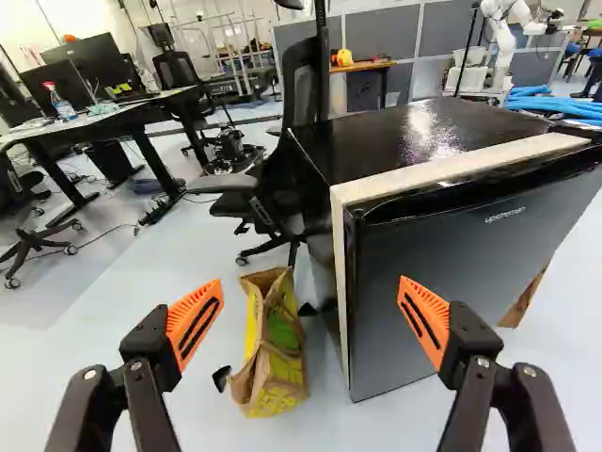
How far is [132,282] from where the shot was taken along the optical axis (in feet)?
4.40

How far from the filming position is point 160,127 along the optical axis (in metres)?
4.52

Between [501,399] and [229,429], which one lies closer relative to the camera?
[501,399]

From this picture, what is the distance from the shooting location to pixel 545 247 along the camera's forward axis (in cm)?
42.2

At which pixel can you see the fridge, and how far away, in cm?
(452, 282), 40.5 cm

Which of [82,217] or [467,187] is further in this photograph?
[82,217]

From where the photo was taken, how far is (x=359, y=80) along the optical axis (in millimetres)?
2656

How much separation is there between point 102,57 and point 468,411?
247.0cm

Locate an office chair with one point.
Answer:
(282, 141)

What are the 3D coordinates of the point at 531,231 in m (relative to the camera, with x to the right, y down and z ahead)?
(0.372, -0.009, 0.370)

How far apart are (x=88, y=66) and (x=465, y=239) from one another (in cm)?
243.3

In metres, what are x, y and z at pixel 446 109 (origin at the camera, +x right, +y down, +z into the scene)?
(0.308, -0.287, 0.503)

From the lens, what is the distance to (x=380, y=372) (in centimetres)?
61.6

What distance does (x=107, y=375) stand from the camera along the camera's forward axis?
102mm

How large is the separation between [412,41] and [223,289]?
3096 millimetres

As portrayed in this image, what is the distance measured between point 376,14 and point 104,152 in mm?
3252

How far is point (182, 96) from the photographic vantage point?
65.93 inches

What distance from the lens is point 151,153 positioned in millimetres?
1704
